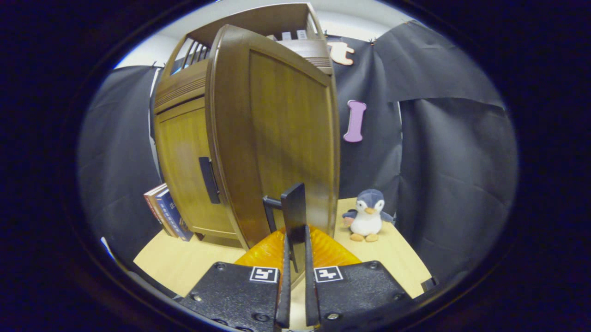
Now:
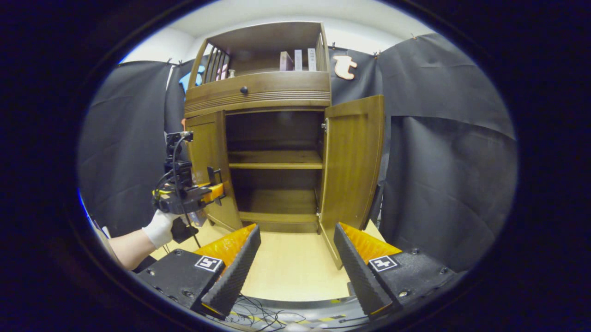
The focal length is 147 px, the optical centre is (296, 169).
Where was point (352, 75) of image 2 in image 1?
[350, 61]
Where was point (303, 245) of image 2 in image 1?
hidden
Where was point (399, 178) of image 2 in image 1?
[417, 171]
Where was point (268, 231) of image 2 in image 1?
hidden
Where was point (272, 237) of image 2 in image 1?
hidden
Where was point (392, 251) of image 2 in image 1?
on the gripper
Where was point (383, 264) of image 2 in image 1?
on the gripper
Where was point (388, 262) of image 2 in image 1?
on the gripper
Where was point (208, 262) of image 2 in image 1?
on the gripper
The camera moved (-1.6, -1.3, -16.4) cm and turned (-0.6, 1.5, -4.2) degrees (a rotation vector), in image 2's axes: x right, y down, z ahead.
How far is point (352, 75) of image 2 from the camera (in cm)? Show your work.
In image 1: (350, 61)
Lens distortion: too large to triangulate
Estimated depth: about 86.0 cm
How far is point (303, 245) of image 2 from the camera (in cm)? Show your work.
In image 1: hidden, so can't triangulate
Estimated depth: about 55.1 cm
